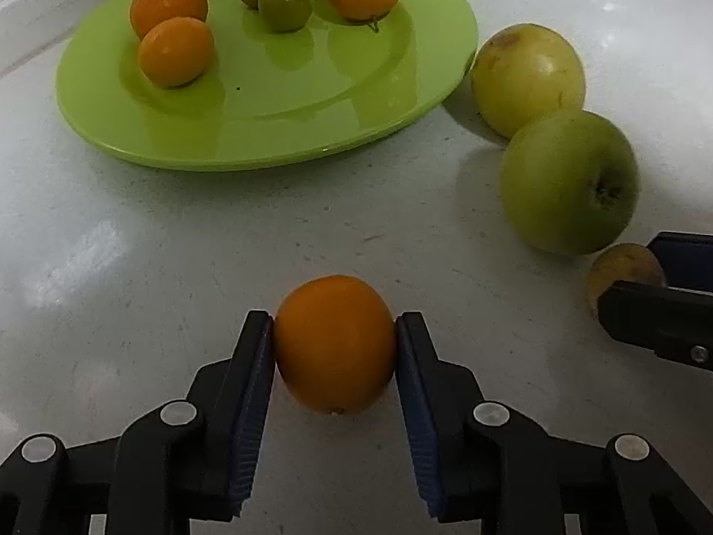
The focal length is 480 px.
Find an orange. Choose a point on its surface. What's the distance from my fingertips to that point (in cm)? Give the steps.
Where the fingertips would meet: at (332, 329), depth ≈ 13.1 cm
Orange: at (336, 345), depth ≈ 10.6 cm
Forward = object depth - fingertip depth = 10.6 - 13.1 = -2.5 cm
Right of the fingertips ≈ 0.1 cm
Down from the fingertips ≈ -0.3 cm
Straight-line distance = √(forward² + right² + down²) = √((-2.5)² + 0.1² + (-0.3)²) = 2.5 cm
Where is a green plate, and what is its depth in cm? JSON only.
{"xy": [263, 144], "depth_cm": 17.4}
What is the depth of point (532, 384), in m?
0.130
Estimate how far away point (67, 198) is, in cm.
18.4
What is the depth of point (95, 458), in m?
0.069
